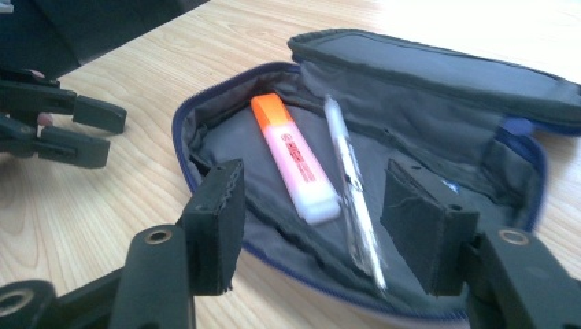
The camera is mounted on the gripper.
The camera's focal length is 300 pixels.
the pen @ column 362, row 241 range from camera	0.157 m.
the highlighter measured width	0.024 m.
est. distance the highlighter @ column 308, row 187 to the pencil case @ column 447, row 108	0.099 m.
